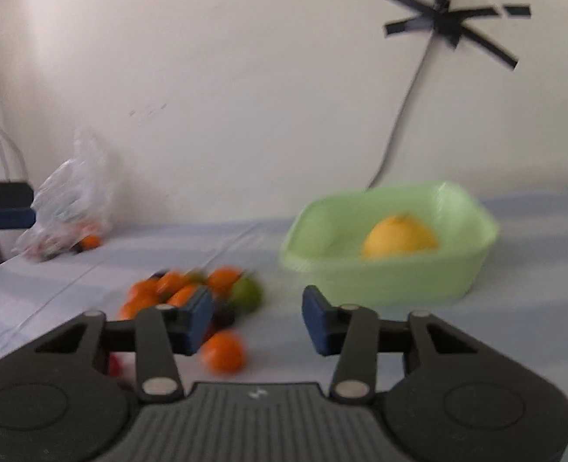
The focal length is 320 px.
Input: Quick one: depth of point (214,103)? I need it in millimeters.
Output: 481 millimeters or so.
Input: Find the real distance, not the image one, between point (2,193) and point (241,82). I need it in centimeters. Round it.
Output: Just about 38 centimeters.
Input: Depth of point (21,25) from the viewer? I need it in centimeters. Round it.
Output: 51 centimeters.
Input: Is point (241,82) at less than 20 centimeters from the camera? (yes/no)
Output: no
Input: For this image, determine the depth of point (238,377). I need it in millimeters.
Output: It's about 204 millimeters away.
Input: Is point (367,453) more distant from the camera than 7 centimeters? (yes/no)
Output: no
